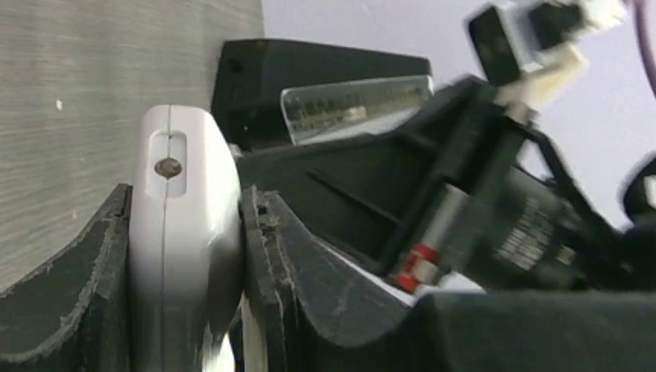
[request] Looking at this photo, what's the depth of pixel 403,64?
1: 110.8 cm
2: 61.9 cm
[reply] 2
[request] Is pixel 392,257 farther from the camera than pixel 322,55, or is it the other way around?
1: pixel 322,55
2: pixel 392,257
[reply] 1
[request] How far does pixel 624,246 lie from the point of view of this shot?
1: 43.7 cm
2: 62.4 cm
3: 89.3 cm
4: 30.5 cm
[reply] 4
